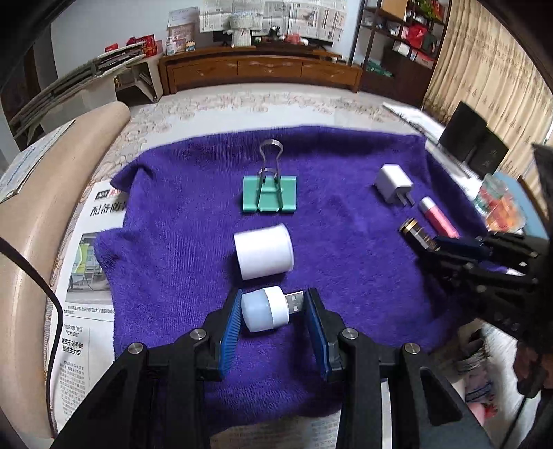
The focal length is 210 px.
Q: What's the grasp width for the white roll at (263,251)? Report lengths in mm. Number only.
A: 31
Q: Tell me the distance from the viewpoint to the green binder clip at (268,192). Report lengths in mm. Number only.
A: 160
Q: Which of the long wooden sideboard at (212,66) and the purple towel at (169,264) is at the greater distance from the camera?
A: long wooden sideboard
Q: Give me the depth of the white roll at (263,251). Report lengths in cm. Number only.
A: 11.7
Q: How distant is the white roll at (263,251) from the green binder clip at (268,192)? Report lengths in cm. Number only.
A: 6.0
